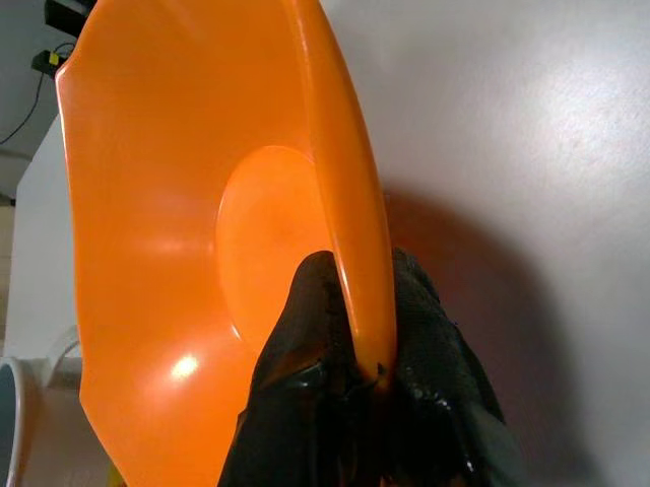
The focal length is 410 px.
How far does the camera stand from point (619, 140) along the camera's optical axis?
111 millimetres

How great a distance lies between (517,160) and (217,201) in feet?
0.41

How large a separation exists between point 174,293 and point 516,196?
0.16m

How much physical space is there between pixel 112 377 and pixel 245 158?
0.12 m

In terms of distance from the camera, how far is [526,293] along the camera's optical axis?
121mm

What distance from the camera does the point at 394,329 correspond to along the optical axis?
0.06m

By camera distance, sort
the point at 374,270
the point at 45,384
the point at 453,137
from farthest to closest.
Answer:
the point at 45,384, the point at 453,137, the point at 374,270

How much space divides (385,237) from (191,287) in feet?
0.52

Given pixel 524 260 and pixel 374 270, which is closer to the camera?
pixel 374 270

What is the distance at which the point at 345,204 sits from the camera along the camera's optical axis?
61mm

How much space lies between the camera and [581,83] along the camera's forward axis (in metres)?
0.12

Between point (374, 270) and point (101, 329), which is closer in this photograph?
point (374, 270)

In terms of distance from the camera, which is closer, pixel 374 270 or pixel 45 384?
pixel 374 270

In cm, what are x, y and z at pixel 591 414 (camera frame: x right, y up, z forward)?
(6.9, -4.6, 10.7)

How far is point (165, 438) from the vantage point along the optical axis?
0.575 feet

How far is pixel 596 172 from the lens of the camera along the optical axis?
4.47 inches

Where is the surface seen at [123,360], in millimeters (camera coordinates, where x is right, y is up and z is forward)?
(-95, -57, 192)

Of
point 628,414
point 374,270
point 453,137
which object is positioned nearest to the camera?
point 374,270

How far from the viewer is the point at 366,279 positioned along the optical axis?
6.1cm

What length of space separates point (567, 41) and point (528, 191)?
45mm

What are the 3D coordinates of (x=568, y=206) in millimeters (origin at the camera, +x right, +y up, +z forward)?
(70, 9, 117)

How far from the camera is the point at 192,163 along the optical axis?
183mm
